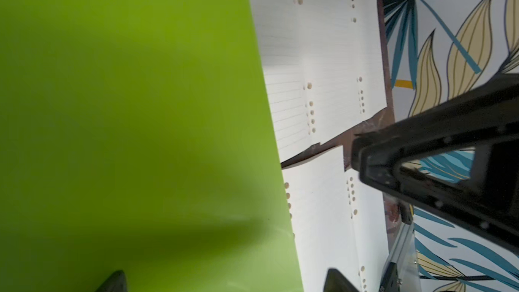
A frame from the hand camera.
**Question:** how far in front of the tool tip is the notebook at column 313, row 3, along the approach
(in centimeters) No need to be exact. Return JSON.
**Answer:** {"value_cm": 27}

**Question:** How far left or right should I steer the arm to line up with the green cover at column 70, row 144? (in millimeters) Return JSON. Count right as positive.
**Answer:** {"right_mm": -58}

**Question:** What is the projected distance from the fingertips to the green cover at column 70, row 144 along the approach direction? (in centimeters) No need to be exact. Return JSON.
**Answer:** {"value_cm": 2}

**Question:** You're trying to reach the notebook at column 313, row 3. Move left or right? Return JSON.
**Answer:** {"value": "right"}

